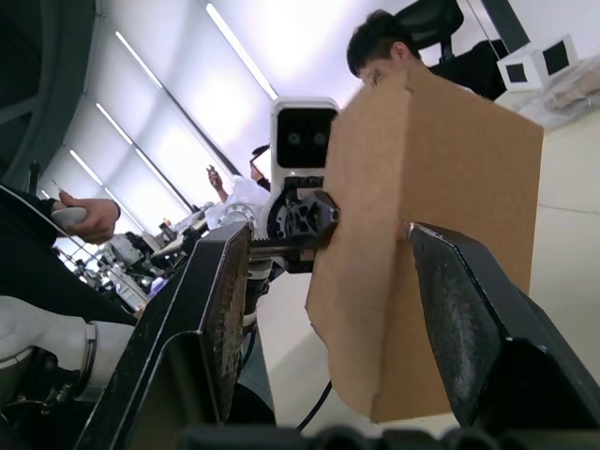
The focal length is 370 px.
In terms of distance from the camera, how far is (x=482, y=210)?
0.114 meters

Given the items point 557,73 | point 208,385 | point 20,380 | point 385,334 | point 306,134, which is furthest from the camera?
point 557,73

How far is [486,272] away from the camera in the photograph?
68 millimetres

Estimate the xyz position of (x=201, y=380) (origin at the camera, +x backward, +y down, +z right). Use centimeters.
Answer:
(-6.4, 2.8, -1.7)

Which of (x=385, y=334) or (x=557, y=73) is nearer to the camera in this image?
(x=385, y=334)

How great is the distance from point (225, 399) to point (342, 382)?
5.8 cm

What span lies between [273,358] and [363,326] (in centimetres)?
41.0

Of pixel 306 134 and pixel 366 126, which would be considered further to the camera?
pixel 306 134

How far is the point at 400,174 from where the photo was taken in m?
0.105

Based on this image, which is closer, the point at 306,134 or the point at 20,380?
the point at 306,134

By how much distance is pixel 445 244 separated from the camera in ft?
0.253

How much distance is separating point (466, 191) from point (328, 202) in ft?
0.189

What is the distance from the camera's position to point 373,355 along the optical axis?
0.348ft

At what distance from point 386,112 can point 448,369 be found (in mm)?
74

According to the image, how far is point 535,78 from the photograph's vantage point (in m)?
0.668

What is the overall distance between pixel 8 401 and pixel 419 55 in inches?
44.56

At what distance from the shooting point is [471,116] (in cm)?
11.0

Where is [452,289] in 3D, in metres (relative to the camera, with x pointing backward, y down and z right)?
(-0.074, 0.014, 0.031)

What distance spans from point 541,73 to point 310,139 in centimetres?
65.4

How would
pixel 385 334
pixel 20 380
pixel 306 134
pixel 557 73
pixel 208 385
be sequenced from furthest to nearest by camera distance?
pixel 557 73, pixel 20 380, pixel 306 134, pixel 385 334, pixel 208 385

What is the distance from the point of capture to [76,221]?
0.831 metres

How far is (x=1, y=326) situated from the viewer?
0.950 ft

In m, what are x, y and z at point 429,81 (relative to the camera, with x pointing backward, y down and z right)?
(-0.105, -0.040, 0.037)
